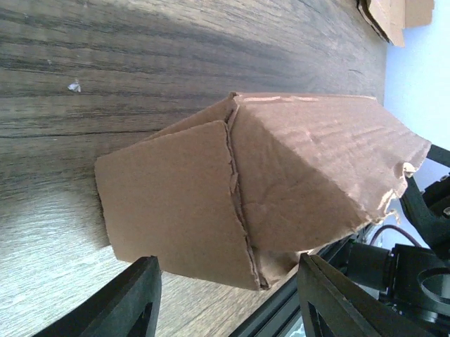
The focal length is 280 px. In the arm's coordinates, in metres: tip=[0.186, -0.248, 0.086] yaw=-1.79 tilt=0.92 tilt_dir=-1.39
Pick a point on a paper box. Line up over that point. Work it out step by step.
Paper box: pixel (281, 168)
Spot straight below the gripper: (229, 271)
Gap right in the image ≈ -0.002 m
Gap up in the image ≈ 0.037 m
Image right, in the arm's axes = (cos(yaw), sin(yaw)) = (cos(-1.79), sin(-1.79)) = (-0.217, -0.976)
Image up, in the arm's axes = (-sin(yaw), cos(yaw)) = (0.976, -0.217)
Move = gap right × image right + gap up × image up = -0.002 × (-0.217, -0.976) + 0.037 × (0.976, -0.217) = (0.037, -0.006) m
Goal = tip + move = (0.186, -0.248) + (0.037, -0.006) = (0.223, -0.254) m
Distance to move = √(0.037² + (-0.006)²) = 0.037 m
Already lined up (within 0.02 m)? 0.037 ≥ 0.02, so no
